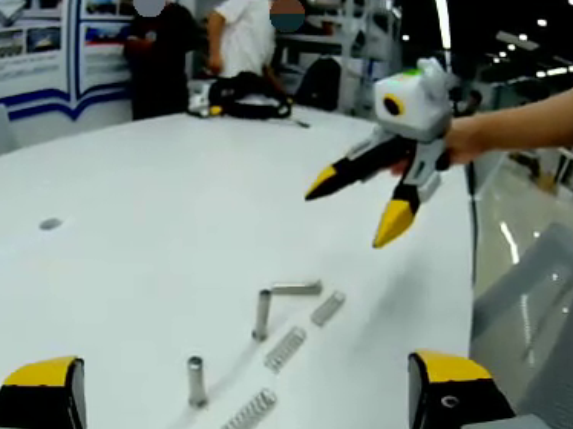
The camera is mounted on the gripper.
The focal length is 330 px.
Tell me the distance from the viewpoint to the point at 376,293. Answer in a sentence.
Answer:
The point at 376,293 has a depth from the camera of 39.4 cm.
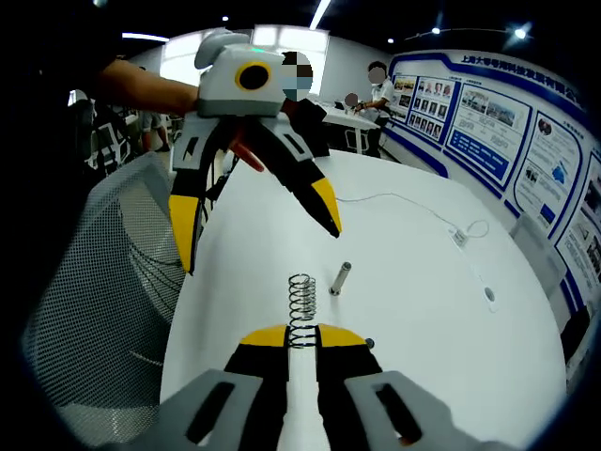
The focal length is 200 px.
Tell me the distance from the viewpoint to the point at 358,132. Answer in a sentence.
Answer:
The point at 358,132 has a depth from the camera of 193.8 cm.
